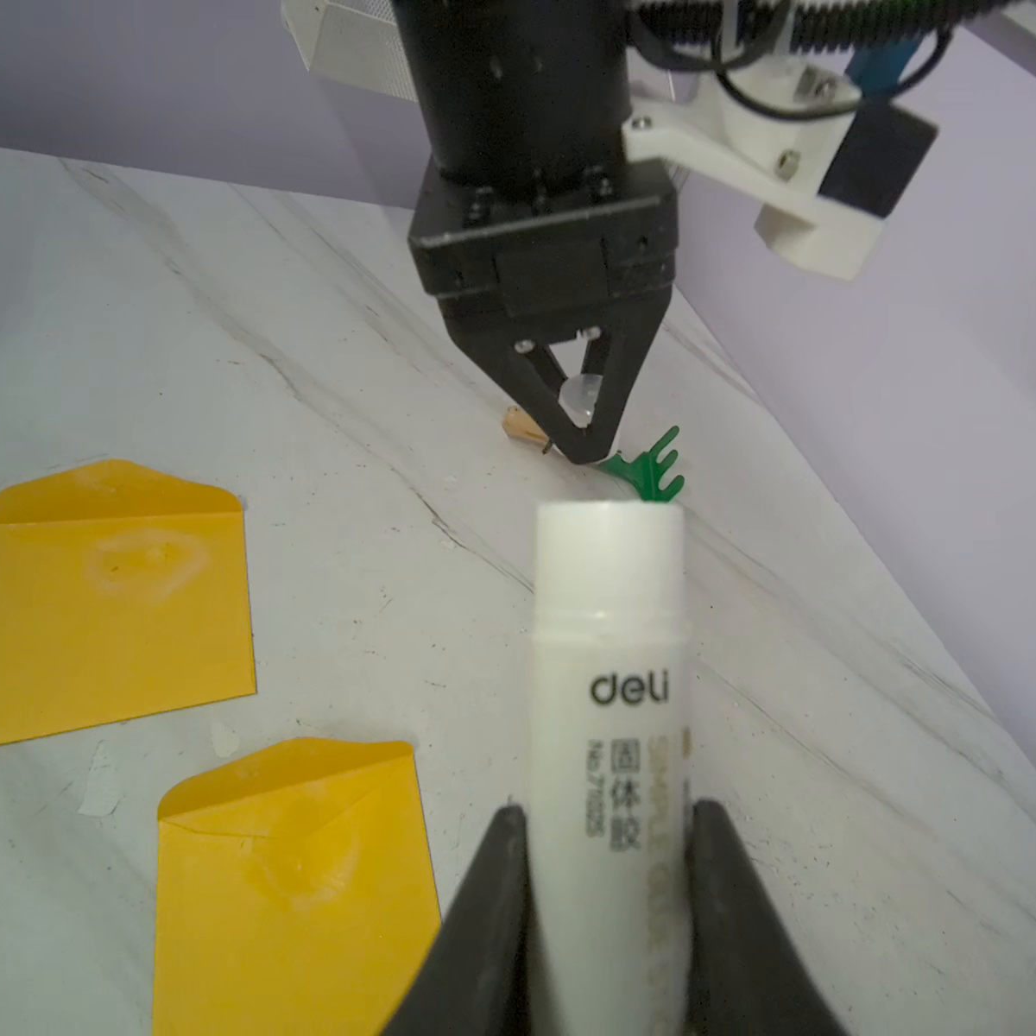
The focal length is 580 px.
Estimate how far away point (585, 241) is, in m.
0.141
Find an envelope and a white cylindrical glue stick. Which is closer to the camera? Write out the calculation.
Envelope: at (300, 915), depth ≈ 25.9 cm
White cylindrical glue stick: at (610, 628), depth ≈ 7.8 cm
Depths: 7.8 < 25.9
Answer: white cylindrical glue stick
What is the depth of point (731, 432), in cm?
63.8
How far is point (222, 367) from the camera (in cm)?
41.3
